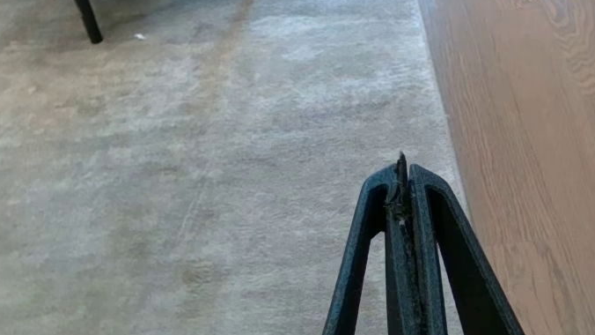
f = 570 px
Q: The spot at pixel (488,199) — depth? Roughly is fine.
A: 0.9 m.
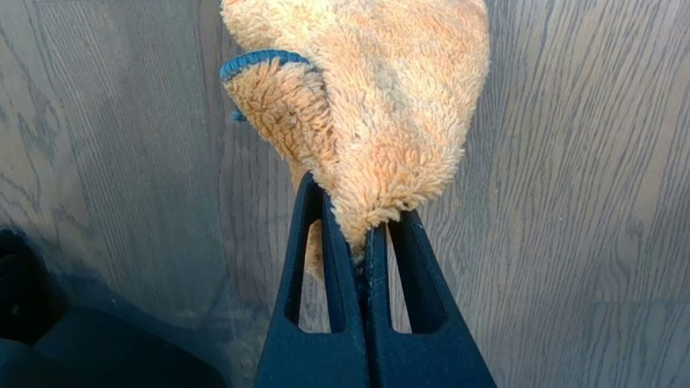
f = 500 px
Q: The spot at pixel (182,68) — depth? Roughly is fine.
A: 0.4 m.
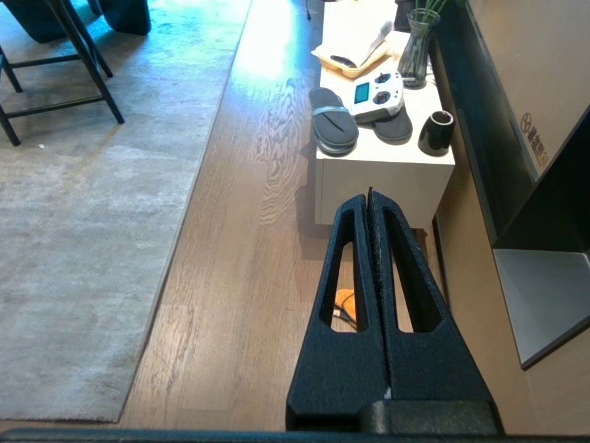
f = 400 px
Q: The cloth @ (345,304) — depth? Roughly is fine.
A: 1.2 m.
